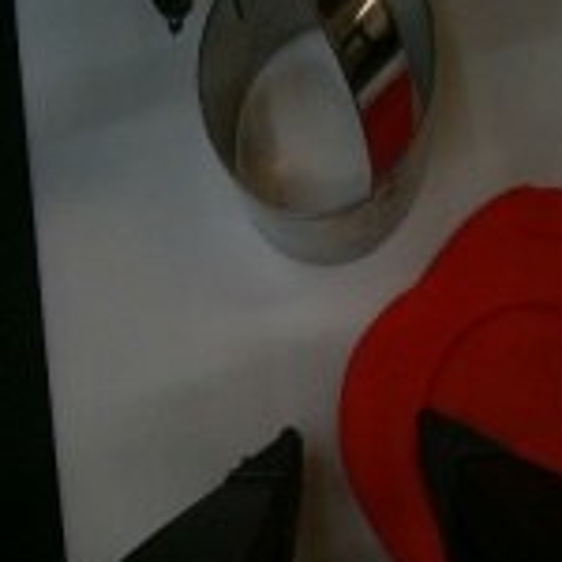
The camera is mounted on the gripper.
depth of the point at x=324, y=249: 152mm.
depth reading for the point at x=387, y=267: 160mm.
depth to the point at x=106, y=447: 168mm.
